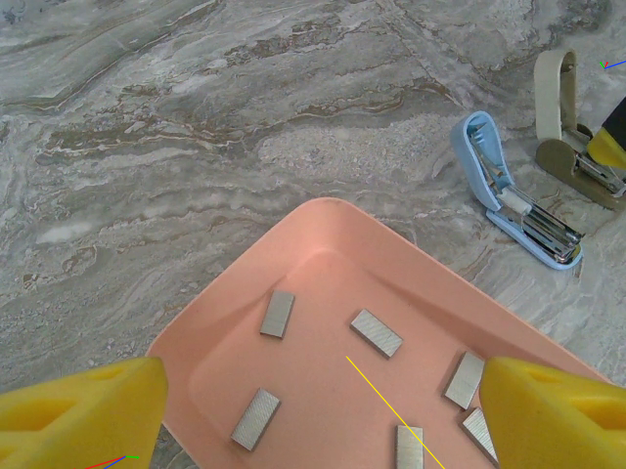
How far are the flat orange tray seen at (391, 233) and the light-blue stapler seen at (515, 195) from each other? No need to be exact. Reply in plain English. Straight line: 101 mm.
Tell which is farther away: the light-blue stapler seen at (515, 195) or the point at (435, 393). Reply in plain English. the light-blue stapler seen at (515, 195)
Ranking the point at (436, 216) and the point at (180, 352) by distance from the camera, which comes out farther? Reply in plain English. It's the point at (436, 216).
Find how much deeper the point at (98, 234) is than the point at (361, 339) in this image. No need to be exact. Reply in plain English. Estimated 35 mm.
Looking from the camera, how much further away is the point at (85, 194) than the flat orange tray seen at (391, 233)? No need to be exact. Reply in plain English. 67 mm behind.
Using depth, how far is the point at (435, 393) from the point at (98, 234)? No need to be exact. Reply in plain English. About 222 mm.
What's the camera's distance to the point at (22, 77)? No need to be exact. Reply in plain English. I'd say 323 mm.
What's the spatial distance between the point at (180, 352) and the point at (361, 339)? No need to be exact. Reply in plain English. 93 mm
